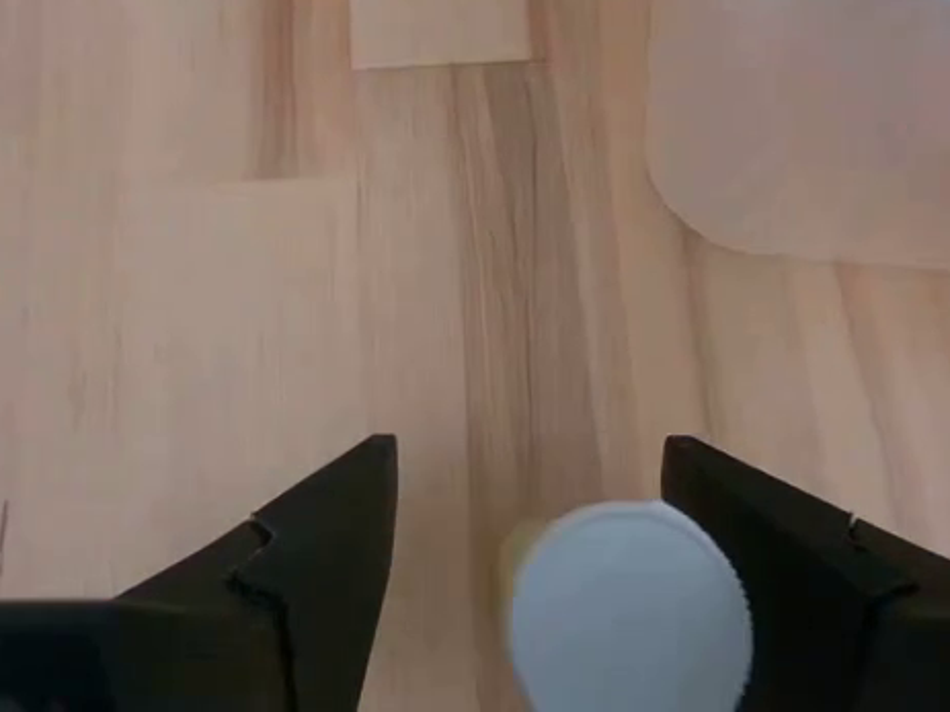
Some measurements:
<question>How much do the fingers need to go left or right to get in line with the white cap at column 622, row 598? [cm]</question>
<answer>right by 0.4 cm</answer>
